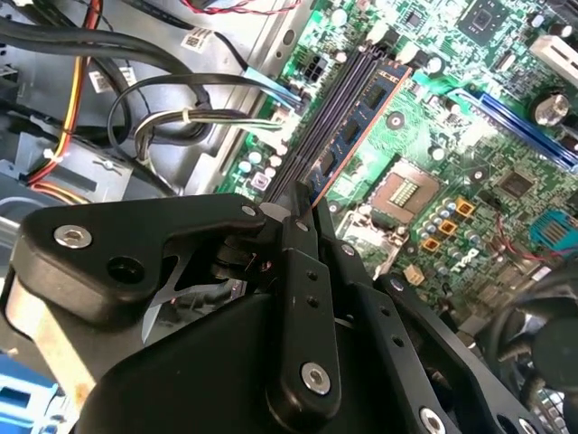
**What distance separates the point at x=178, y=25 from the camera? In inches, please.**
The depth is 8.5 in.

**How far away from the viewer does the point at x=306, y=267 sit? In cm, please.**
It's roughly 9.4 cm from the lens.

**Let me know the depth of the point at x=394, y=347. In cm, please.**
Looks like 7.8 cm.

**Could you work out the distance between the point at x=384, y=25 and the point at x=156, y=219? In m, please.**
About 0.173 m, straight-line.

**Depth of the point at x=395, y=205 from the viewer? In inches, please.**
Close to 10.4 in.

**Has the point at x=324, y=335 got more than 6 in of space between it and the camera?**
No.

